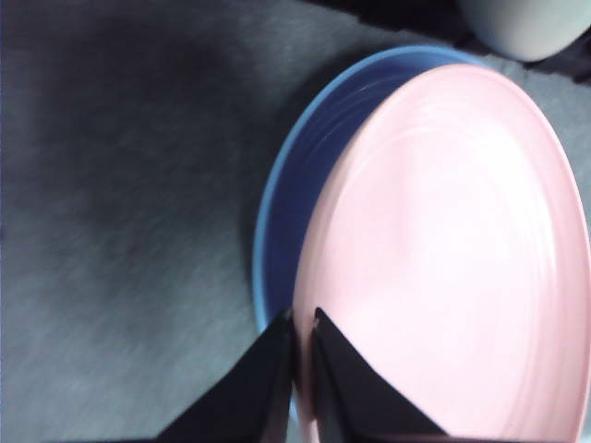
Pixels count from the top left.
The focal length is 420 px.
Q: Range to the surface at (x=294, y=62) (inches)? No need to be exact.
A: 8 inches.
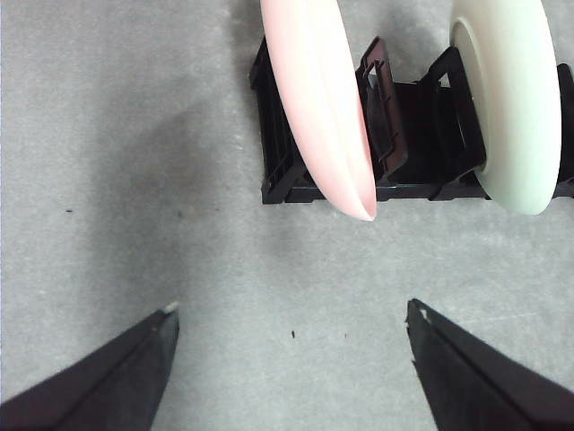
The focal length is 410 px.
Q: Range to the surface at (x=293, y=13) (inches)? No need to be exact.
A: 7 inches.
